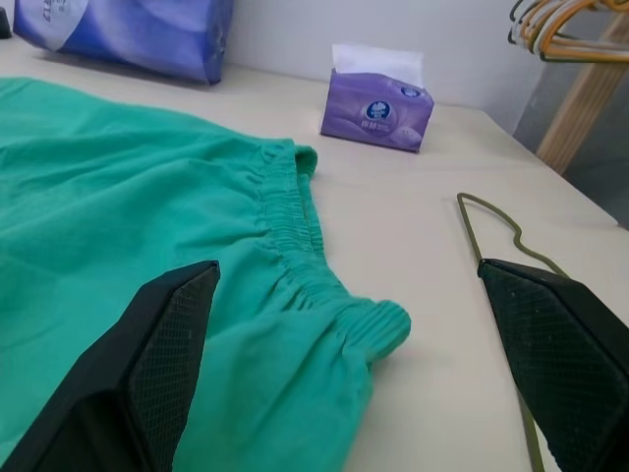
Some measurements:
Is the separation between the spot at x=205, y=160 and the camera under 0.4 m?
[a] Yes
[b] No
[a] Yes
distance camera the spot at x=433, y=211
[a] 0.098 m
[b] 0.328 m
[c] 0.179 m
[b] 0.328 m
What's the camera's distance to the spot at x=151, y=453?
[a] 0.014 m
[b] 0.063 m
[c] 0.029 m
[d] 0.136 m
[b] 0.063 m
